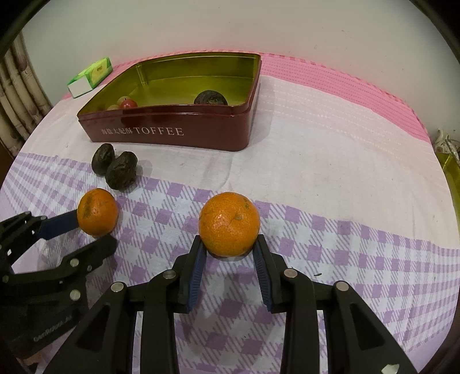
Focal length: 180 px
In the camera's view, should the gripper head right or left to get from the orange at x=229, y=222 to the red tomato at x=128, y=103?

Left.

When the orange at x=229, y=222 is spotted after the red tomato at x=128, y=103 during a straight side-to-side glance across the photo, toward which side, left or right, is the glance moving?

Right.

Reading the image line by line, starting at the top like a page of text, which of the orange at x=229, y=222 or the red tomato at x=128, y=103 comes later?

The orange.

